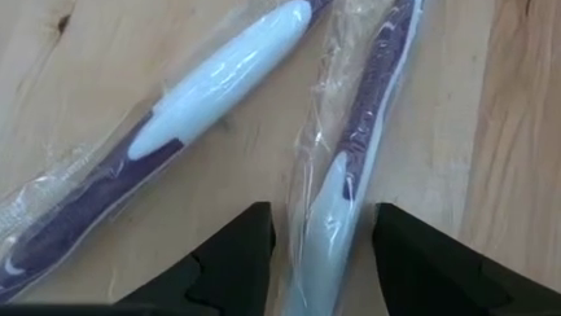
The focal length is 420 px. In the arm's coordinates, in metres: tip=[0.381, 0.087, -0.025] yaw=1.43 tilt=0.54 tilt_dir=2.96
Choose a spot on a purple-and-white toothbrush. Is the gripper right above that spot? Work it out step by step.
Purple-and-white toothbrush: at (371, 108)
Where the gripper would land: (322, 219)
Offset right in the image ≈ 0.010 m
Offset up in the image ≈ 0.026 m
Image right, in the arm's axes = (cos(yaw), sin(yaw)) = (cos(1.43), sin(1.43)) = (0.140, 0.990)
Image up, in the arm's axes = (-sin(yaw), cos(yaw)) = (-0.990, 0.140)
Move = offset right · image right + offset up · image up = 0.010 · (0.140, 0.990) + 0.026 · (-0.990, 0.140) = (-0.024, 0.014) m
Goal = tip + move = (0.381, 0.087) + (-0.024, 0.014) = (0.357, 0.101) m
Distance to move = √((-0.024)² + 0.014²) = 0.028 m
Lined up (within 0.02 m)? 0.028 ≥ 0.02, so no
